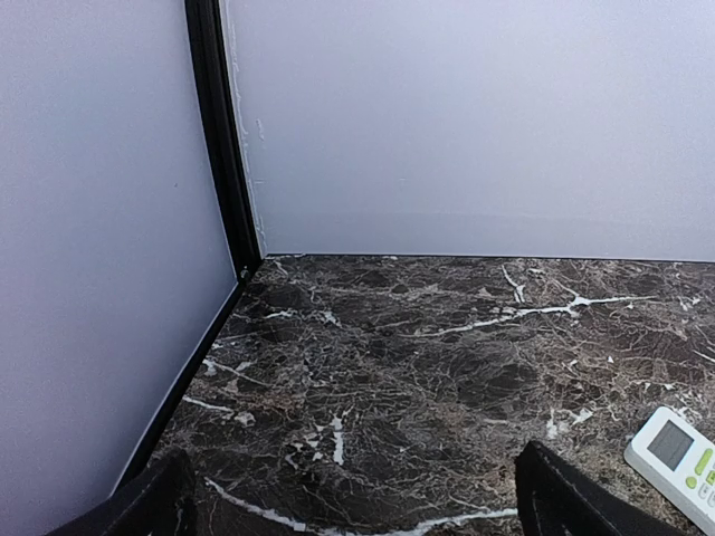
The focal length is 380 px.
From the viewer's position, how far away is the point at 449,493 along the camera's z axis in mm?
197

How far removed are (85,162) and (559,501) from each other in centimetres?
31.9

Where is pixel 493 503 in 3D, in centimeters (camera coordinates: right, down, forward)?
(8.6, 13.8, 18.7)

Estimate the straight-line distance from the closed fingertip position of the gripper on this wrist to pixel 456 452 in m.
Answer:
0.159

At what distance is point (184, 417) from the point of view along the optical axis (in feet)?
0.856

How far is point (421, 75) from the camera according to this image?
0.367 m

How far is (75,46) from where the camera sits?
0.647ft

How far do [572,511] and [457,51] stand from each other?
406 millimetres

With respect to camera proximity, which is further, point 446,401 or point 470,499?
point 446,401

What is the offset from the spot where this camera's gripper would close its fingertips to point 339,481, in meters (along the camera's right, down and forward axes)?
(-0.008, 0.077, 0.120)

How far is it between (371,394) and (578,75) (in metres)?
0.390

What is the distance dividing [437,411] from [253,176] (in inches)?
13.72

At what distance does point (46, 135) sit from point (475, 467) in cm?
35.2

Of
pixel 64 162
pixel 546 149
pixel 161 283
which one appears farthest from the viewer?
pixel 546 149

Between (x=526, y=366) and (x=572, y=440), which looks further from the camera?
(x=526, y=366)

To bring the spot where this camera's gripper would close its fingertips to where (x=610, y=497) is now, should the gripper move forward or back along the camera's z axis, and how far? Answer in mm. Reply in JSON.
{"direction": "back", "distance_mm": 35}

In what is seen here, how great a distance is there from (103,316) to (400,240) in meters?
0.343

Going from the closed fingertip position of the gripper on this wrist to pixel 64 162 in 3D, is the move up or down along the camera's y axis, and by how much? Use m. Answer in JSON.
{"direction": "up", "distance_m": 0.128}

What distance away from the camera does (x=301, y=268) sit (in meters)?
0.436

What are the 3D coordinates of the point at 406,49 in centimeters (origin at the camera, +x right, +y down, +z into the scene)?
(6.1, -23.1, 35.6)

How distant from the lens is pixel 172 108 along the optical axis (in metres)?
0.339

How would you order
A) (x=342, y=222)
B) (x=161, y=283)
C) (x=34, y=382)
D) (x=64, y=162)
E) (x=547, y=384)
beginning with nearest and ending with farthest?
(x=34, y=382)
(x=64, y=162)
(x=547, y=384)
(x=161, y=283)
(x=342, y=222)

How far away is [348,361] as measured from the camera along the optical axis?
0.305m

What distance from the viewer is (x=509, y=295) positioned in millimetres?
361

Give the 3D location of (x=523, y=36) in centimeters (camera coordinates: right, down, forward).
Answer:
(18.5, -24.6, 32.4)

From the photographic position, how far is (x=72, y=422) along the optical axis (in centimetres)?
20.2

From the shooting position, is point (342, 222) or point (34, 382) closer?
point (34, 382)
